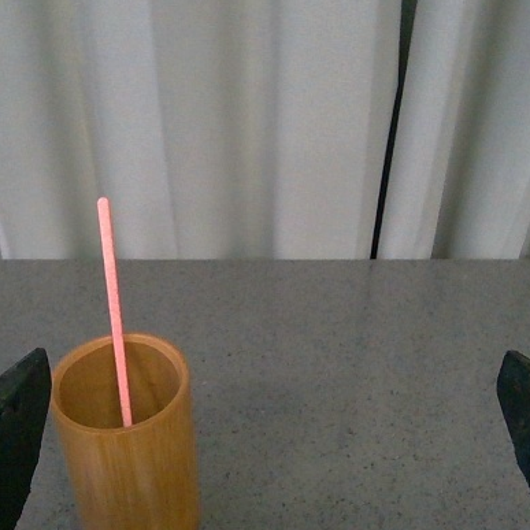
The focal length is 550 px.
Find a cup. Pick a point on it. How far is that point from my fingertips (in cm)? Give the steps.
Where the fingertips would meet: at (261, 365), depth ≈ 10.0 cm
Cup: at (133, 474), depth ≈ 28.5 cm
Forward = object depth - fingertip depth = 28.5 - 10.0 = 18.5 cm
Right of the fingertips ≈ -5.2 cm
Down from the fingertips ≈ 9.9 cm
Straight-line distance = √(forward² + right² + down²) = √(18.5² + (-5.2)² + 9.9²) = 21.6 cm
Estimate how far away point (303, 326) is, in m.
0.545
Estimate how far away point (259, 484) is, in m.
0.389
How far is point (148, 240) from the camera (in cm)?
65.3
